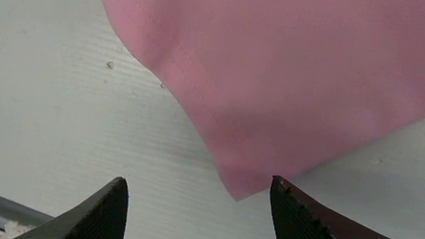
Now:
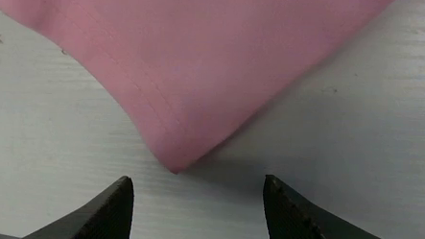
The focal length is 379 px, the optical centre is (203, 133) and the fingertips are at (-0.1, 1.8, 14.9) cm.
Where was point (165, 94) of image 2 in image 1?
[241, 135]
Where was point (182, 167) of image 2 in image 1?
[246, 196]
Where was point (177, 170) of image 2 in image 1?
[239, 198]
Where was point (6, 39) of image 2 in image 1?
[115, 65]
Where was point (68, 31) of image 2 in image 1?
[173, 73]
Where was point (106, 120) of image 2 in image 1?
[184, 145]
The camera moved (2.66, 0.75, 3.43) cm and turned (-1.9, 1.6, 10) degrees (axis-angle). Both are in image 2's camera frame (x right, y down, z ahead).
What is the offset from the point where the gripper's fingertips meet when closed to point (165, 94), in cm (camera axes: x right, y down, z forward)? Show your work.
Match in image 1: (241, 135)
Lens distortion: small
Without the rotation = (241, 135) rotated by (1.9, -1.6, -10) degrees = (229, 117)
Parallax in x = 229 - 165 = 64 px
Pixels from centre = 229 - 203 = 26 px
Depth = (focal length × move right - pixels from centre × move ahead) / parallax = (379 × 2.66 - 26 × 3.43) / 64 = (1008.14 - 89.18) / 64 = 918.96 / 64 = 14.4 cm
Right of the camera = (x - centre x) × depth / focal length = (165 - 203) × 14.4 / 379 = -1.4 cm
Down from the camera = (y - centre y) × depth / focal length = (94 - 133) × 14.4 / 379 = -1.5 cm
Offset = (right, down, depth) - fingertips = (-1.4, -1.5, 14.4) - (-0.1, 1.8, 14.9) = (-1.3, -3.3, -0.5) cm
Would the fingertips close on that exact spot? no
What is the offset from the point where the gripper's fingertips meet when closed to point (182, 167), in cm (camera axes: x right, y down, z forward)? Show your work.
Match in image 1: (246, 196)
Lens distortion: small
Without the rotation = (246, 196) rotated by (1.9, -1.6, -10) degrees = (244, 176)
Parallax in x = 244 - 182 = 62 px
Pixels from centre = 244 - 203 = 41 px
Depth = (focal length × move right - pixels from centre × move ahead) / parallax = (379 × 2.66 - 41 × 3.43) / 62 = (1008.14 - 140.63) / 62 = 867.51 / 62 = 14.0 cm
Right of the camera = (x - centre x) × depth / focal length = (182 - 203) × 14.0 / 379 = -0.8 cm
Down from the camera = (y - centre y) × depth / focal length = (167 - 133) × 14.0 / 379 = 1.3 cm
Offset = (right, down, depth) - fingertips = (-0.8, 1.3, 14.0) - (-0.1, 1.8, 14.9) = (-0.7, -0.5, -0.9) cm
Would the fingertips close on that exact spot? maybe
